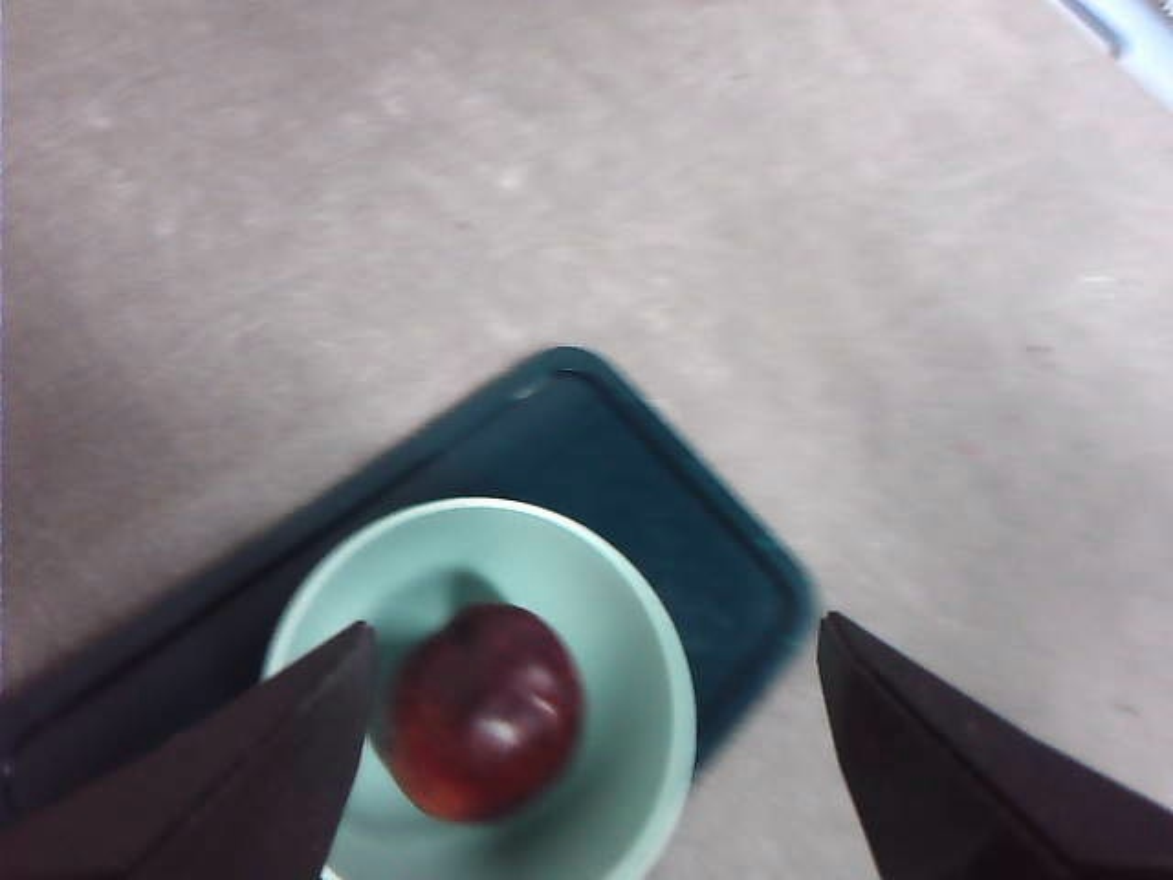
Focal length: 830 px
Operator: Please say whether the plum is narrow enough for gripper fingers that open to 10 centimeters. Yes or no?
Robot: yes
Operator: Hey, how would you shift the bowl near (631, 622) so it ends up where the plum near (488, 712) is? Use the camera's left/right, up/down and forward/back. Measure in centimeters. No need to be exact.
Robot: left by 4, down by 2, back by 3
